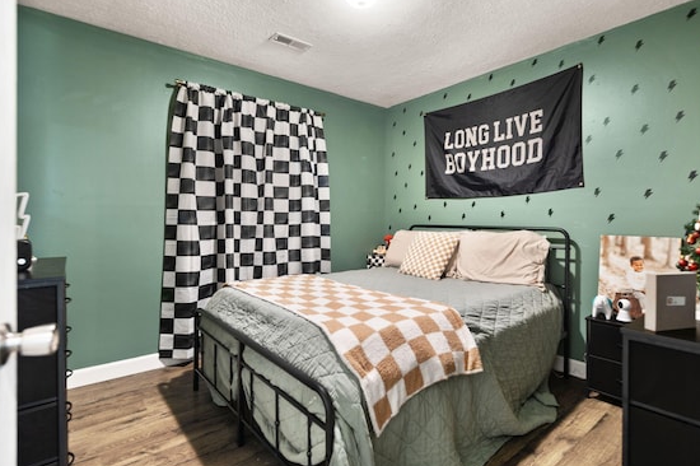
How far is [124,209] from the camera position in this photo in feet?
9.11

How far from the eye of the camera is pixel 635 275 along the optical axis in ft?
7.43

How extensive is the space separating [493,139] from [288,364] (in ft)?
8.44

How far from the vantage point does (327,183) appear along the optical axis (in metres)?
3.68

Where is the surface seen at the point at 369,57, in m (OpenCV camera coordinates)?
(0.16, -1.41, 2.94)

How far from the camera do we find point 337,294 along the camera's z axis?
218cm

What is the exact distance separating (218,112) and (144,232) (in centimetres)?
110

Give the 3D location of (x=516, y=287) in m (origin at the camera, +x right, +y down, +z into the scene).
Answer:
(1.11, 0.36, 2.43)

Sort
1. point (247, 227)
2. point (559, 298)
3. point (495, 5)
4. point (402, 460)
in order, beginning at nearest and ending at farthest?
point (402, 460) < point (495, 5) < point (559, 298) < point (247, 227)

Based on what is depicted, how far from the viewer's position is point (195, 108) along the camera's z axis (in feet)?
9.58

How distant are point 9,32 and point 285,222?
2.87 m

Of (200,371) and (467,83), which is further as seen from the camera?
(467,83)

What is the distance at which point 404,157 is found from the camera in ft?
13.2

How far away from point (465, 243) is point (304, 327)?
1.75m

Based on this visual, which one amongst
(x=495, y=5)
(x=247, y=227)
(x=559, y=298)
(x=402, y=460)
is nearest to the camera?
(x=402, y=460)

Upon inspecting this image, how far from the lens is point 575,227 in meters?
2.64

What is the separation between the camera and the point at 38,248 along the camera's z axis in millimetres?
2492

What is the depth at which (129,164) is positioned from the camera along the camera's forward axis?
9.12 feet

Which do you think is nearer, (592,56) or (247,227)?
(592,56)

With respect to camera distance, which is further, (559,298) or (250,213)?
(250,213)

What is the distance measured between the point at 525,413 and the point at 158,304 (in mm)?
2643

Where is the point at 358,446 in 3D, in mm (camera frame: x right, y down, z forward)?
(32, 735, 1301)

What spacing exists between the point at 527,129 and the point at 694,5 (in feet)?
3.80
